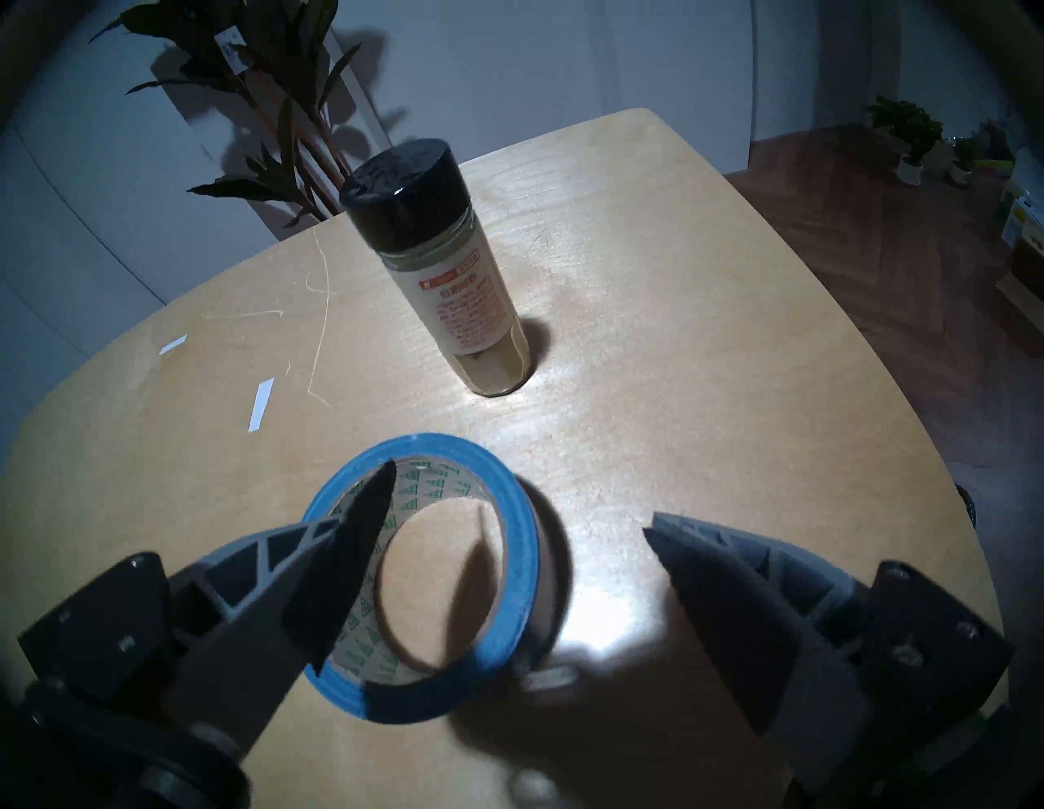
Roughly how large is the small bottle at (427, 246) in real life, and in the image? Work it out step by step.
Physical size ≈ 11.9 cm
Opposite edges: (384, 150), (495, 395)
Apparent size = sqrt((495 - 384)^2 + (395 - 150)^2) = 269 px
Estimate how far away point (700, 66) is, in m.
1.103
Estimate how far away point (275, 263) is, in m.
0.383
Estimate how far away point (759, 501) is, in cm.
15.0
